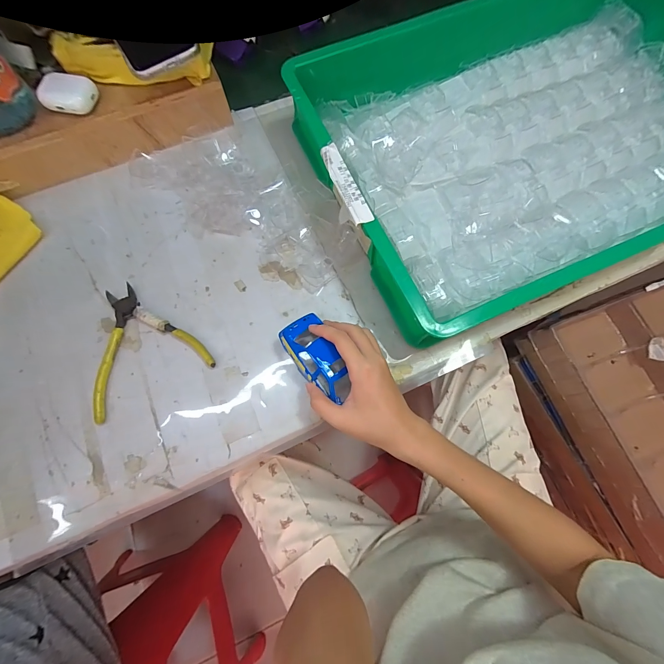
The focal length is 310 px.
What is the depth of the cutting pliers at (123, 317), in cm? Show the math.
Edges: (93, 421), (215, 359)
True size across the view ≈ 15.3 cm
Apparent size = √((215 - 93)² + (421 - 359)²) = 137 px
Depth = focal length × true size / apparent size = 310 × 15.3 / 137 = 34.6 cm
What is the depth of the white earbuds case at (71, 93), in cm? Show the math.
Edges: (36, 89), (99, 99)
True size across the view ≈ 7.4 cm
Apparent size = √((99 - 36)² + (99 - 89)²) = 64 px
Depth = focal length × true size / apparent size = 310 × 7.4 / 64 = 35.8 cm
